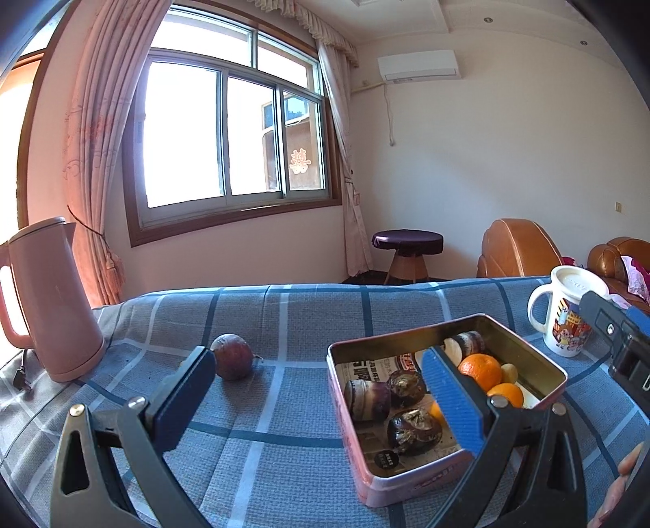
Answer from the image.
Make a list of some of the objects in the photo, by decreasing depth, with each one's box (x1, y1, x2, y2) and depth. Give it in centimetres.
- purple round stool: [372, 229, 444, 285], 190.2 cm
- pink curtain: [317, 40, 373, 277], 169.0 cm
- brown leather armchair: [477, 219, 563, 277], 95.0 cm
- purple round vegetable: [210, 334, 254, 381], 23.7 cm
- dark purple vegetable piece: [387, 370, 427, 408], 19.5 cm
- orange fruit: [458, 354, 502, 392], 17.8 cm
- dark purple vegetable piece: [344, 379, 391, 422], 17.6 cm
- orange fruit: [428, 401, 446, 426], 16.6 cm
- orange fruit: [487, 383, 524, 408], 14.4 cm
- dark purple vegetable piece: [387, 408, 442, 455], 14.4 cm

